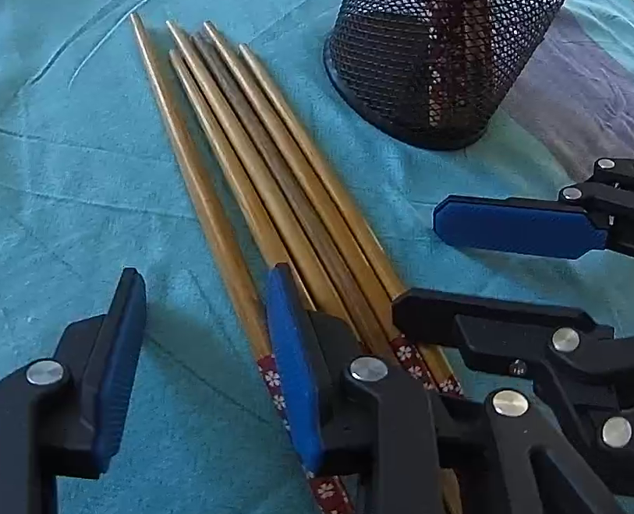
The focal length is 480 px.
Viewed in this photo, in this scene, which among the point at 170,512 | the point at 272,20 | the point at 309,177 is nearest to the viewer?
the point at 170,512

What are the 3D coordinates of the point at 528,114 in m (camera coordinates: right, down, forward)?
(0.100, -0.059, 0.200)

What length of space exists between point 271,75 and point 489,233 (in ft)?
0.303

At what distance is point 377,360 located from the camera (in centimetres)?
8.8

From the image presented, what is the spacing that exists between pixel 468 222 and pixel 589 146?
4.35 inches

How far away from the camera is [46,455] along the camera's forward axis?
0.064 m

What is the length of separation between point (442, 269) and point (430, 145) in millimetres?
47

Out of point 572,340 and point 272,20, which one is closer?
point 572,340

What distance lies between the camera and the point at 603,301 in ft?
0.536

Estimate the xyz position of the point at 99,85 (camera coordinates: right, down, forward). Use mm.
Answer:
(-71, -56, 139)

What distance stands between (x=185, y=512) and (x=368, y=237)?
0.088 m

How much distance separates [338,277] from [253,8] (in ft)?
0.394

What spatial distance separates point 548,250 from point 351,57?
0.305 ft

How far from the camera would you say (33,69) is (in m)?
0.133

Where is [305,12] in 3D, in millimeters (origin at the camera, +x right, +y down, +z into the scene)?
(-2, -103, 186)

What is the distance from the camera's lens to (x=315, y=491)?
4.14 inches

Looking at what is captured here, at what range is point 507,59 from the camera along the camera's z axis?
0.452ft

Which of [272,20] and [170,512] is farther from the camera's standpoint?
[272,20]

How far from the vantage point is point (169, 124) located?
0.139 metres

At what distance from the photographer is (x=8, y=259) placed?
107 mm

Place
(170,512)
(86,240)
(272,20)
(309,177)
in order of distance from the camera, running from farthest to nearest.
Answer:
1. (272,20)
2. (309,177)
3. (86,240)
4. (170,512)

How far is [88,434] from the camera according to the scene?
0.221ft
